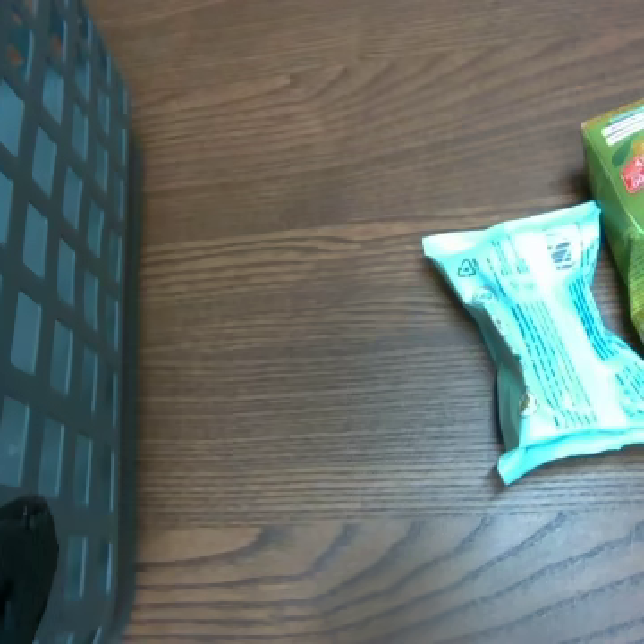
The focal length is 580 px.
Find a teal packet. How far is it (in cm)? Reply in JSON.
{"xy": [587, 403], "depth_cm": 23.7}
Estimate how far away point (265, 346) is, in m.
0.311
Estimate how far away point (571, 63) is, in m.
0.355
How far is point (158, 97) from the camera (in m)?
0.399
